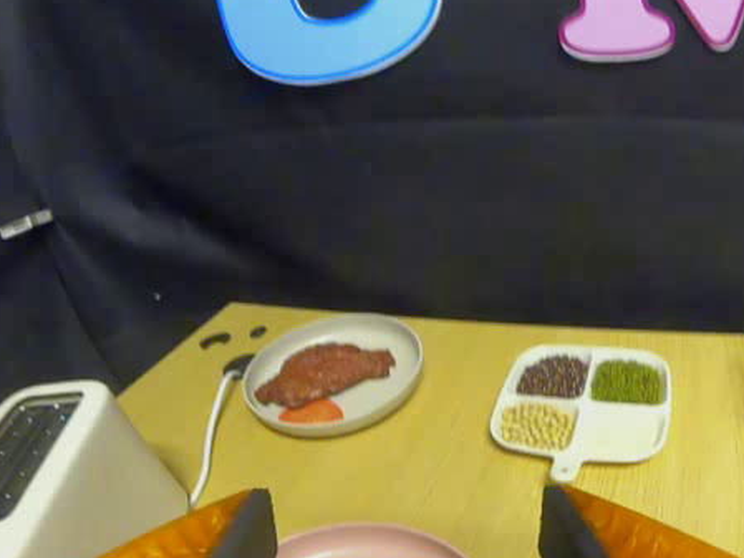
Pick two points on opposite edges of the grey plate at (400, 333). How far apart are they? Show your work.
True span ≈ 19.6 cm
Edge pixels: (247, 405), (422, 347)
Apparent span = sqrt((422 - 247)^2 + (405 - 347)^2) = 184 px
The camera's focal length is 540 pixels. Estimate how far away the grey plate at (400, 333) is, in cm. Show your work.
Depth = focal length * true span / apparent span = 540 * 19.6 / 184 = 57.5 cm
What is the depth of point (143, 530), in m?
0.31
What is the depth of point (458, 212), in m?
0.60
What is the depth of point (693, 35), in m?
0.40
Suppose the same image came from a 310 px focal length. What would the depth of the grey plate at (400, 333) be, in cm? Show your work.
Depth = focal length * true span / apparent span = 310 * 19.6 / 184 = 33.0 cm
